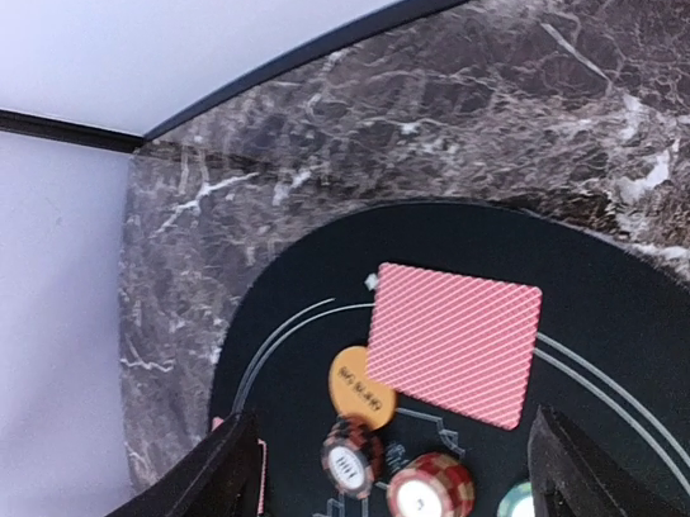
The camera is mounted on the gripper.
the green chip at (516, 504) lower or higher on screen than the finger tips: lower
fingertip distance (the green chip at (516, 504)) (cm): 11
